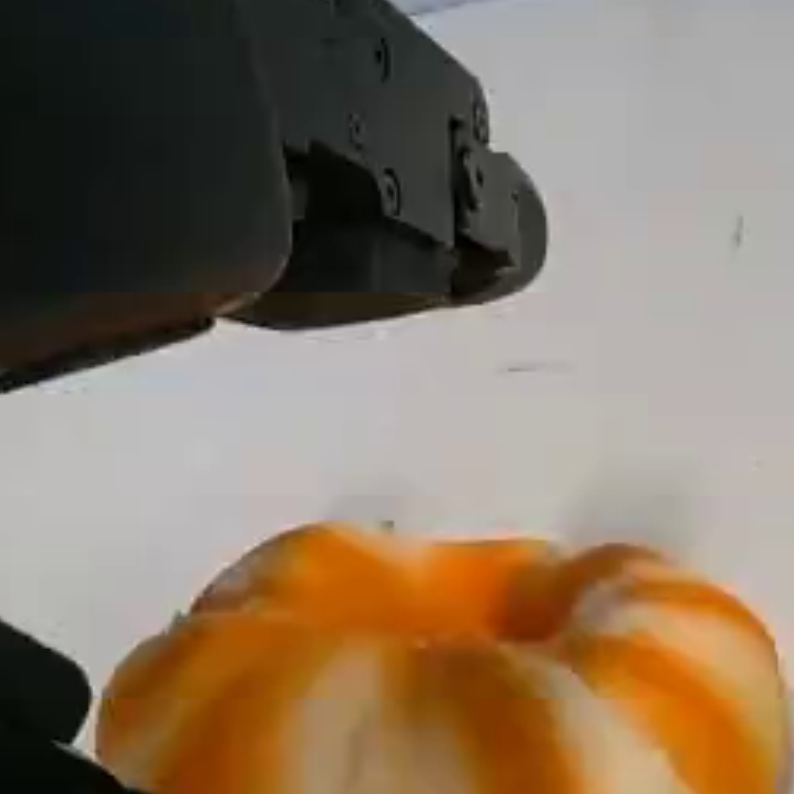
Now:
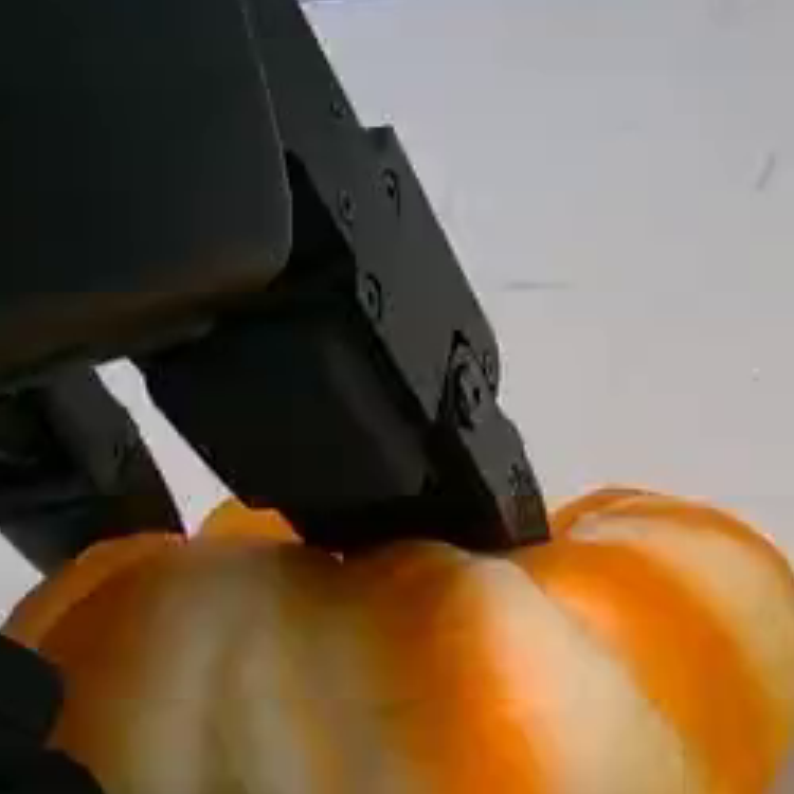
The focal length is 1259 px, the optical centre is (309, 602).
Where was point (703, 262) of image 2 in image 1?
[689, 335]
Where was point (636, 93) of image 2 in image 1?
[595, 149]
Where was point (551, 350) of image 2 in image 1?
[558, 439]
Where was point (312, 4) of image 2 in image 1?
hidden
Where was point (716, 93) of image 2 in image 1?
[673, 146]
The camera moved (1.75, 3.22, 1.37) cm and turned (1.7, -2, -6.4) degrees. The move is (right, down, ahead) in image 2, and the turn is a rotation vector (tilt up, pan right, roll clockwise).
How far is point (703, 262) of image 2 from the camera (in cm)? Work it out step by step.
Match in image 1: (689, 335)
Lens distortion: small
Corrected for the turn = (689, 335) rotated by (-1.7, 2, 6.4) degrees = (761, 418)
Parallax in y = 418 - 262 = 156 px
Pixels from centre = 418 - 602 = -184 px
Depth = (focal length × move down - pixels from centre × move ahead) / parallax = (1259 × 3.22 - (-184) × 1.37) / 156 = (4053.98 - (-252.08)) / 156 = 4306.06 / 156 = 27.6 cm
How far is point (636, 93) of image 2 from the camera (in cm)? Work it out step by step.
Match in image 1: (595, 149)
Lens distortion: small
Corrected for the turn = (595, 149) rotated by (-1.7, 2, 6.4) degrees = (685, 224)
Parallax in y = 224 - 93 = 131 px
Pixels from centre = 224 - 602 = -378 px
Depth = (focal length × move down - pixels from centre × move ahead) / parallax = (1259 × 3.22 - (-378) × 1.37) / 131 = (4053.98 - (-517.86)) / 131 = 4571.84 / 131 = 34.9 cm
